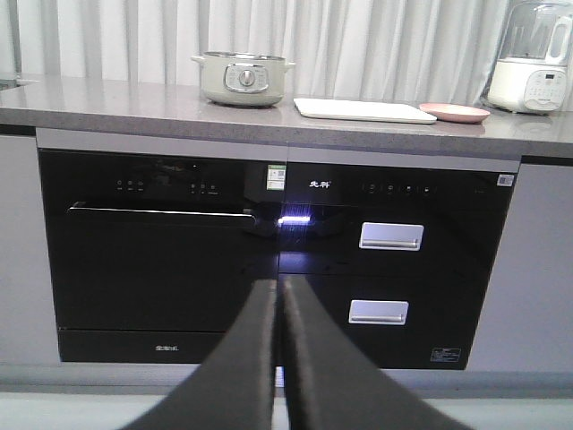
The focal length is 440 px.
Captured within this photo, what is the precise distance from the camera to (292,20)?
1587 millimetres

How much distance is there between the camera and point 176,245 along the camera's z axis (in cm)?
112.5

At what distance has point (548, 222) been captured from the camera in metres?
1.160

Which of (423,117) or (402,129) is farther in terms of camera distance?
(423,117)

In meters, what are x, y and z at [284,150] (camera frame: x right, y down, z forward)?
(0.020, -0.109, 1.043)

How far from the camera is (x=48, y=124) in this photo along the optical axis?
1.006 metres

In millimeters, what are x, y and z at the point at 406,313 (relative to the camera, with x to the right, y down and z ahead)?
(362, 325, 1237)

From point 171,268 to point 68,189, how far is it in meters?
0.315

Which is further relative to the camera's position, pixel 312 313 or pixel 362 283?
pixel 362 283

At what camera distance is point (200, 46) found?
161.1cm

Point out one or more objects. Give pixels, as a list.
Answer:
- tray (363, 109)

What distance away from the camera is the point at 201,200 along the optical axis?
1.075 m

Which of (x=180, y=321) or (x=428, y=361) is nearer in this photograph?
(x=180, y=321)

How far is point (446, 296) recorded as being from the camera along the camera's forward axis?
1.227 meters

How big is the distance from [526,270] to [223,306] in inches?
32.76

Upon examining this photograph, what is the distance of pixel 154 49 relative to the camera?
157.1cm

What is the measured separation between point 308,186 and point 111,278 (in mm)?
560

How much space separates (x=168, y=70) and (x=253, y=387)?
166.4 cm
